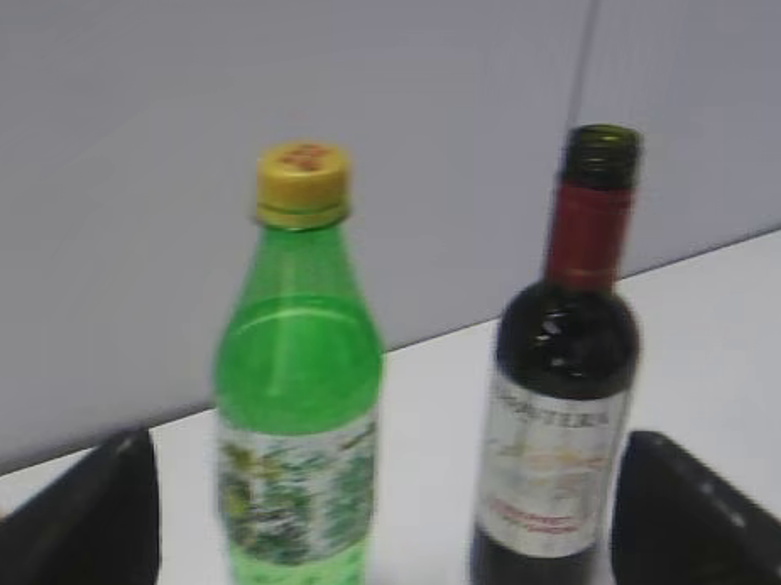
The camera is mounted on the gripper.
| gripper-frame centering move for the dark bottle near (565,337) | 71 mm to the right, 61 mm down |
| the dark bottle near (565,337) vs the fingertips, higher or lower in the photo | higher |
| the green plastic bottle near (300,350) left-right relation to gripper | left |
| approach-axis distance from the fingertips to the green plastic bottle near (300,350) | 132 mm |
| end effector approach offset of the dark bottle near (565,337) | 185 mm |
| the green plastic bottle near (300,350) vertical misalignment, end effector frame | 41 mm down |
